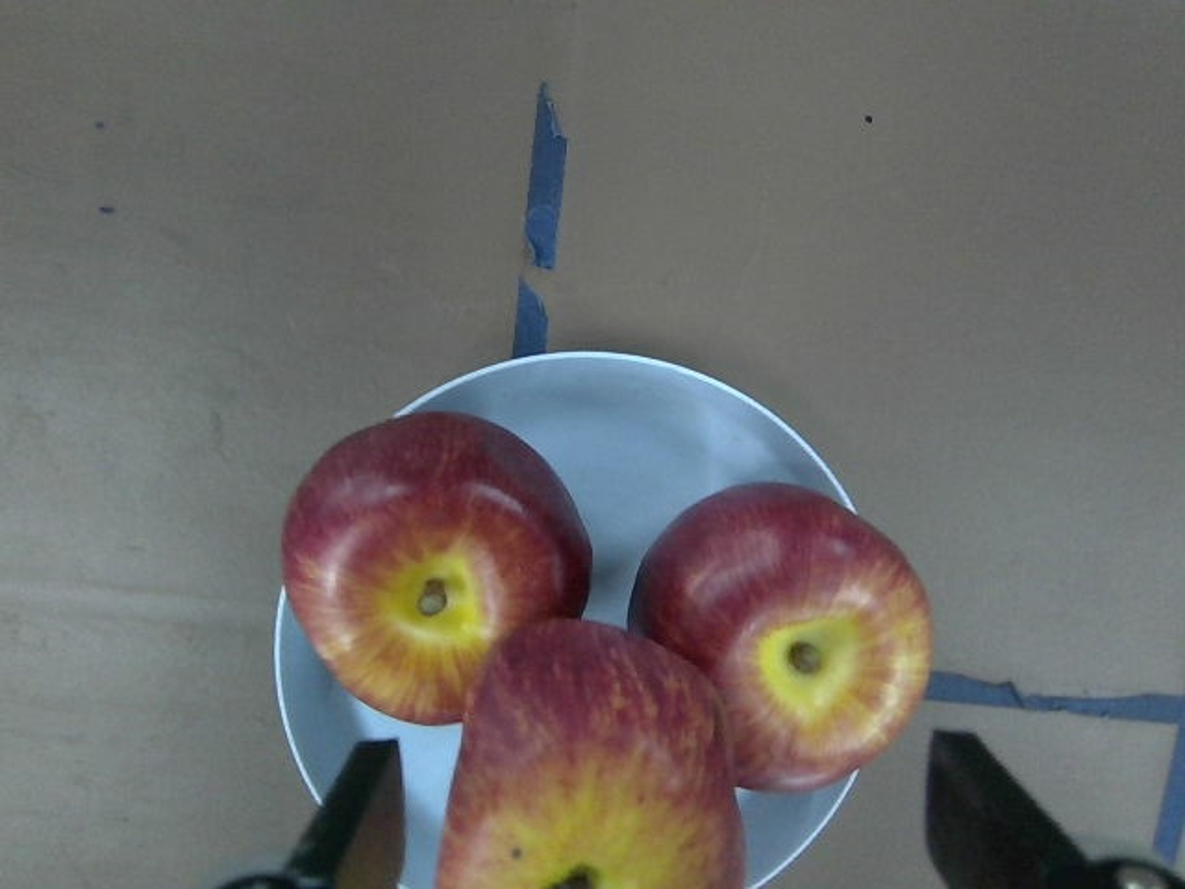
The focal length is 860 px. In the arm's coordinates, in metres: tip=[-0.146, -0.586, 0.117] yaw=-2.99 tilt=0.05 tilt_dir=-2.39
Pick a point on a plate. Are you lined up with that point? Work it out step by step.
Plate: pixel (639, 434)
Going straight down, the gripper lands at: (661, 760)
Error right in the picture ~ 0.005 m (measured in the arm's xy plane; from this camera angle, the point appears left of the landing spot)
Error up in the picture ~ 0.055 m
Picture right, in the arm's axes = (cos(yaw), sin(yaw)) = (cos(-2.99), sin(-2.99)) = (-0.989, -0.151)
Picture up, in the arm's axes = (-sin(yaw), cos(yaw)) = (0.151, -0.989)
Move = error right * picture right + error up * picture up = 0.005 * (-0.989, -0.151) + 0.055 * (0.151, -0.989) = (0.003, -0.055) m
Goal = tip + move = (-0.146, -0.586) + (0.003, -0.055) = (-0.143, -0.641) m
Length of the move = sqrt(0.003**2 + (-0.055)**2) = 0.055 m
Lined up (within 0.02 m)? 0.055 >= 0.02, so no
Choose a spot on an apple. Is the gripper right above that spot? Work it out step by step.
Apple: pixel (434, 536)
Going straight down, the gripper lands at: (661, 760)
Error right in the picture ~ -0.047 m
Error up in the picture ~ 0.037 m
Picture right, in the arm's axes = (cos(yaw), sin(yaw)) = (cos(-2.99), sin(-2.99)) = (-0.989, -0.151)
Picture up, in the arm's axes = (-sin(yaw), cos(yaw)) = (0.151, -0.989)
Move = error right * picture right + error up * picture up = -0.047 * (-0.989, -0.151) + 0.037 * (0.151, -0.989) = (0.052, -0.029) m
Goal = tip + move = (-0.146, -0.586) + (0.052, -0.029) = (-0.094, -0.615) m
Length of the move = sqrt(0.052**2 + (-0.029)**2) = 0.060 m
Lined up (within 0.02 m)? 0.060 >= 0.02, so no
